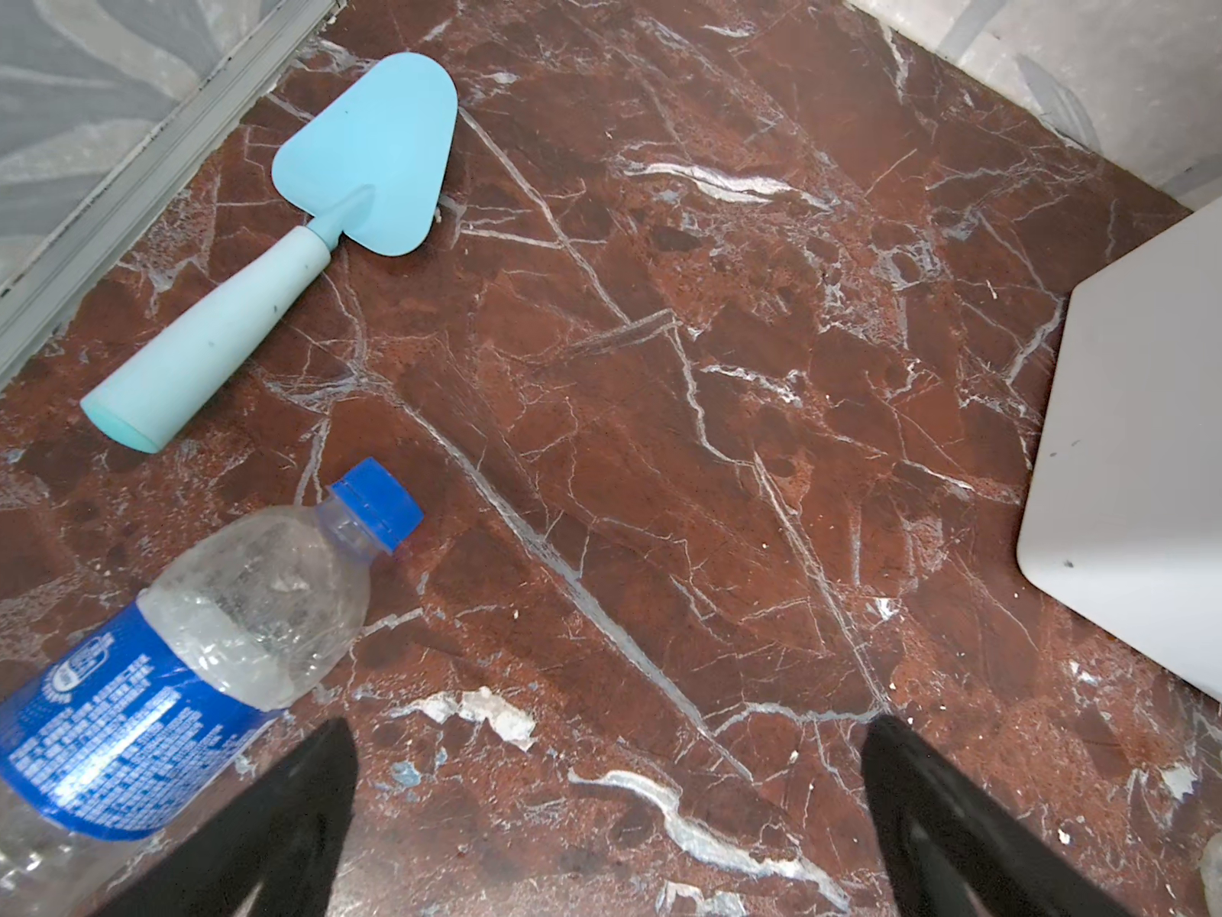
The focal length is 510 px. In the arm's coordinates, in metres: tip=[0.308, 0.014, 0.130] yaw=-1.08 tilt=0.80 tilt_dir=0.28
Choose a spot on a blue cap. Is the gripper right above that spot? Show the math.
Blue cap: at (376, 498)
Going straight down, the gripper lands at: (541, 688)
Error right in the image ≈ -0.063 m
Error up in the image ≈ 0.062 m
Image right, in the arm's axes = (cos(yaw), sin(yaw)) = (cos(-1.08), sin(-1.08)) = (0.471, -0.882)
Image up, in the arm's axes = (-sin(yaw), cos(yaw)) = (0.882, 0.471)
Move = error right × image right + error up × image up = -0.063 × (0.471, -0.882) + 0.062 × (0.882, 0.471) = (0.025, 0.085) m
Goal = tip + move = (0.308, 0.014) + (0.025, 0.085) = (0.333, 0.099) m
Distance to move = √(0.025² + 0.085²) = 0.089 m
Lined up (within 0.02 m)? 0.089 ≥ 0.02, so no
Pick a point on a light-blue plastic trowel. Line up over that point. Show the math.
Light-blue plastic trowel: at (361, 166)
Going straight down, the gripper lands at: (541, 688)
Error right in the image ≈ -0.090 m
Error up in the image ≈ 0.210 m
Image right, in the arm's axes = (cos(yaw), sin(yaw)) = (cos(-1.08), sin(-1.08)) = (0.471, -0.882)
Image up, in the arm's axes = (-sin(yaw), cos(yaw)) = (0.882, 0.471)
Move = error right × image right + error up × image up = -0.090 × (0.471, -0.882) + 0.210 × (0.882, 0.471) = (0.143, 0.178) m
Goal = tip + move = (0.308, 0.014) + (0.143, 0.178) = (0.451, 0.192) m
Distance to move = √(0.143² + 0.178²) = 0.228 m
Lined up to begin with (within 0.02 m)? 0.228 ≥ 0.02, so no
